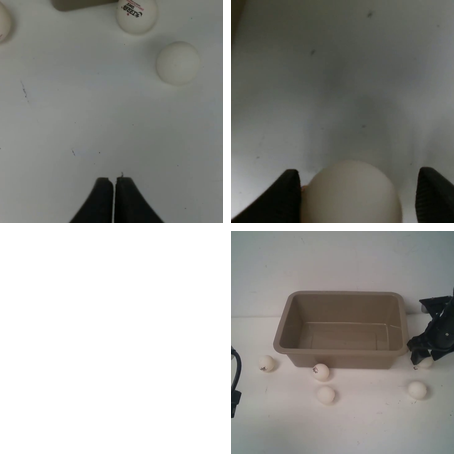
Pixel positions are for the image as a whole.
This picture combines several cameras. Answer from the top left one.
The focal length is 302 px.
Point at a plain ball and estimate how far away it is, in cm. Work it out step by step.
Pixel: (177, 63)
Endpoints: (170, 84), (185, 42)
Span in pixels = √((185 − 170)² + (84 − 42)²) = 45 px
Real span ≈ 4.0 cm
Depth = focal length × real span / span in pixels = 302 × 4.0 / 45 = 26.8 cm
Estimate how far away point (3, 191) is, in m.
0.25
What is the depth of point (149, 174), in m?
0.27
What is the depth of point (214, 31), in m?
0.33
